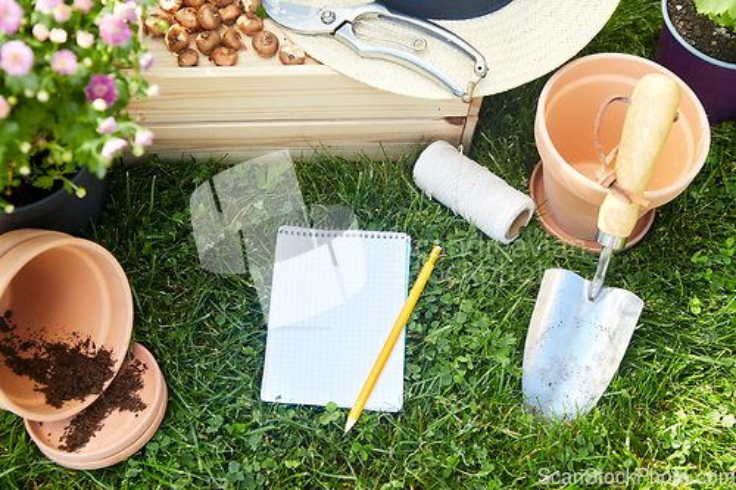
Give me the range from the camera to the terracotta saucer at (112, 425). [cm] Digits only. 74.7
The garden trowel at (582, 303): how long? [cm] Digits only. 29.7
For a two-finger grasp, how wide is the terracotta flower pot at (579, 150)? [cm] Digits only. 14.1
From where this photo was taken, how far away is the terracotta flower pot at (579, 150)? [cm] Digits only. 85.2
What does the garden trowel at (582, 303) measure across? [cm] Digits only. 8.1
The terracotta saucer at (112, 425) — how long is it? [cm] Digits only. 10.5
